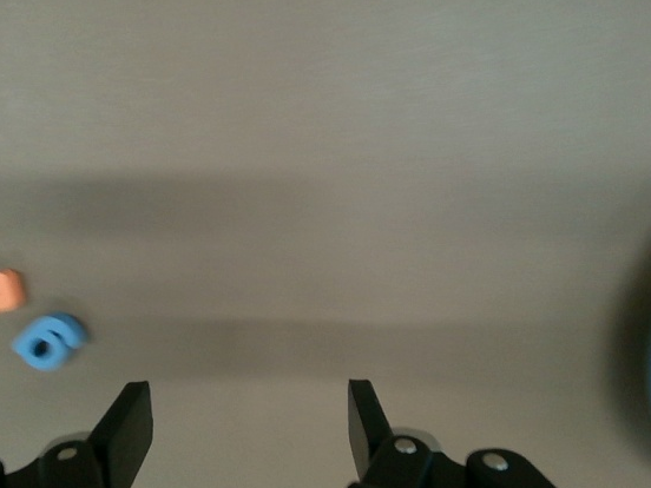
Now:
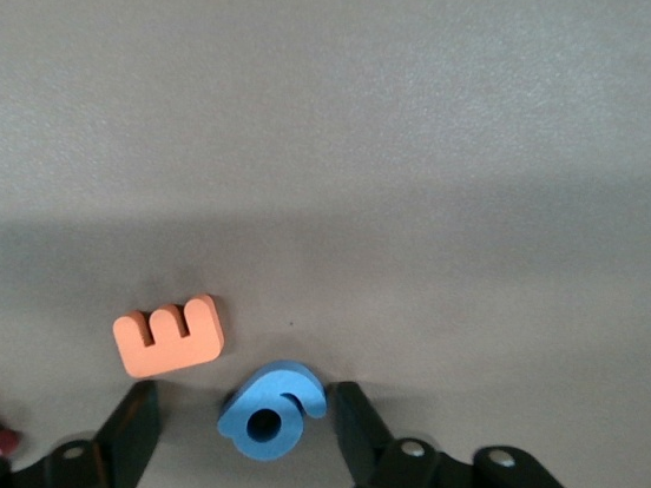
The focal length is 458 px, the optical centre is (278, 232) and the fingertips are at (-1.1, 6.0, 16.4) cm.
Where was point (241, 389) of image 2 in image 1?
[26, 327]
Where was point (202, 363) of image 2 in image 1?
[9, 310]
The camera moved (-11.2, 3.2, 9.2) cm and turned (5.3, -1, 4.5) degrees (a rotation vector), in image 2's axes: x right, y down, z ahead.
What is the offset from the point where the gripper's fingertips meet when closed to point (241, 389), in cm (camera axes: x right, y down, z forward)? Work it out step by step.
Same point in image 1: (26, 327)
Lens distortion: small
Without the rotation = (26, 327) rotated by (-5.3, 1, -4.5) degrees = (40, 391)
Shift in x = 40 - 241 = -201 px
Pixels from centre = 40 - 278 = -238 px
Depth = (focal length * move right - pixels from centre * move ahead) / shift = (458 * (-11.2) - (-238) * 9.2) / (-201) = (-5129.6 - (-2189.6)) / (-201) = -2940 / (-201) = 14.6 cm
Right of the camera = (x - centre x) * depth / focal length = (241 - 278) * 14.6 / 458 = -1.2 cm
Down from the camera = (y - centre y) * depth / focal length = (389 - 232) * 14.6 / 458 = 5.0 cm
Offset = (right, down, depth) - fingertips = (-1.2, 5.0, 14.6) - (-1.1, 6.0, 16.4) = (-0.1, -1.0, -1.8) cm
If I closed now, would that point be between the fingertips? maybe
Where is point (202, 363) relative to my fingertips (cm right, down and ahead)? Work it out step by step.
Same point in image 1: (9, 310)
Lens distortion: small
Without the rotation = (9, 310) rotated by (-5.3, 1, -4.5) degrees = (22, 374)
Shift in x = 22 - 202 = -180 px
Pixels from centre = 22 - 278 = -256 px
Depth = (focal length * move right - pixels from centre * move ahead) / shift = (458 * (-11.2) - (-256) * 9.2) / (-180) = (-5129.6 - (-2355.2)) / (-180) = -2774.4 / (-180) = 15.4 cm
Right of the camera = (x - centre x) * depth / focal length = (202 - 278) * 15.4 / 458 = -2.6 cm
Down from the camera = (y - centre y) * depth / focal length = (363 - 232) * 15.4 / 458 = 4.4 cm
Offset = (right, down, depth) - fingertips = (-2.6, 4.4, 15.4) - (-1.1, 6.0, 16.4) = (-1.5, -1.6, -1.0) cm
If I closed now, would that point be between the fingertips? maybe
